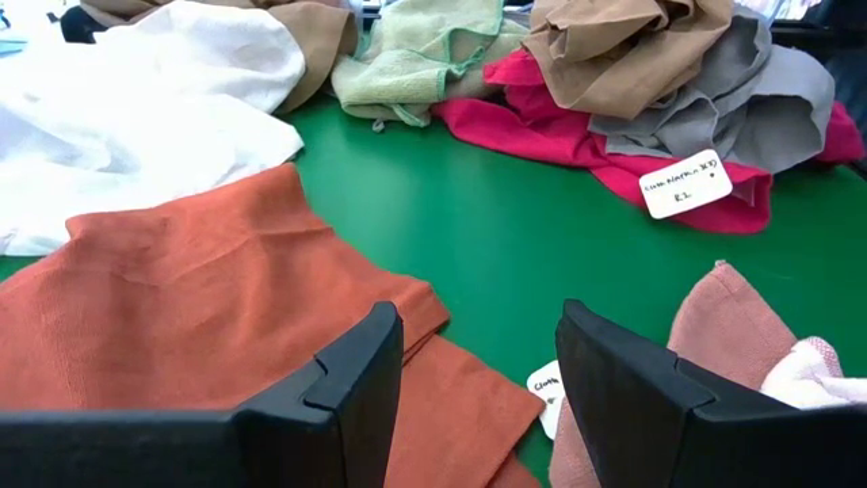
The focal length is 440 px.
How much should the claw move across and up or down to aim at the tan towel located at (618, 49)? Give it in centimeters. Adjust 12.4 cm to the right and 8.5 cm up.
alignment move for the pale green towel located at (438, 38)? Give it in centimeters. Shift it 1.1 cm to the left and 10.5 cm up.
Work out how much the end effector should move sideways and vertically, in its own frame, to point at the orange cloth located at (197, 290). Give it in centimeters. To center the orange cloth located at (197, 290) on the tool axis, the gripper moves 14.5 cm to the left and 4.9 cm down.
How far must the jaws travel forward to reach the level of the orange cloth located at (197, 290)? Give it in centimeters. 12.4 cm more.
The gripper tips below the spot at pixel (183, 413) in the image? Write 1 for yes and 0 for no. 0.
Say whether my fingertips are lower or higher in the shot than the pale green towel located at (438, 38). In the shot, the fingertips appear lower than the pale green towel located at (438, 38).
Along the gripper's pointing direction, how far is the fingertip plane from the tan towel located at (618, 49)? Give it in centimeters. 26.0 cm.
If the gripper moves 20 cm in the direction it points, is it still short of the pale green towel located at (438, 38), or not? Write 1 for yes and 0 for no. 1
